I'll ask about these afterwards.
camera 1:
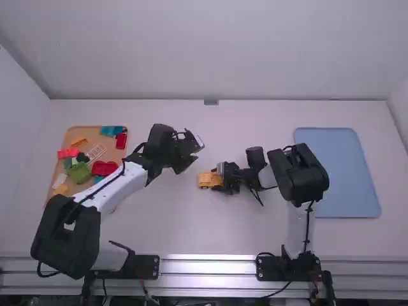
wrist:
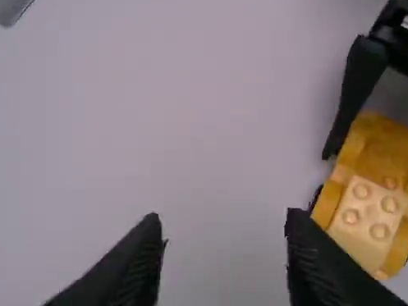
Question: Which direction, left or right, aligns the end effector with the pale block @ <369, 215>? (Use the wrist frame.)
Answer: right

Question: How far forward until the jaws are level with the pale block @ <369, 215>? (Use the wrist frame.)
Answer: 6.6 cm

